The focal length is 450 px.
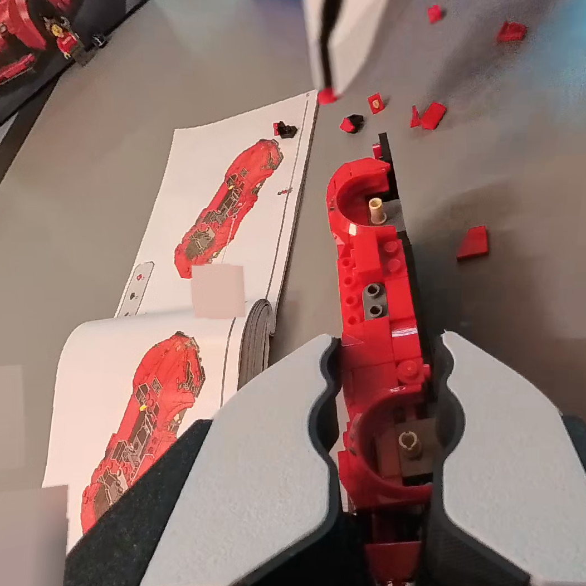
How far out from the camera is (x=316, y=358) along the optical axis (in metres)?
0.113

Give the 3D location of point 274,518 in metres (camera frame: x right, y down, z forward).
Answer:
(-0.003, 0.037, 0.070)

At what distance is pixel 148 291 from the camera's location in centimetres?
32.1

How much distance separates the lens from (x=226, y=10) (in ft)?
1.630

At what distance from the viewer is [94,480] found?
24.5 centimetres

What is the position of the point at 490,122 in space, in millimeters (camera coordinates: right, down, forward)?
(111, -90, 249)

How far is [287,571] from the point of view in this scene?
6.2 cm

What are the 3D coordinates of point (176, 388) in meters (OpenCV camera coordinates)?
(-0.055, 0.052, 0.236)

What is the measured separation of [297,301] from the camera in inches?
9.89

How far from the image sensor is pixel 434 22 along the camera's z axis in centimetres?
32.3

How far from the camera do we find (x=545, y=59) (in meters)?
0.254

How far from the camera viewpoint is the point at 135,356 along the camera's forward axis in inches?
10.17
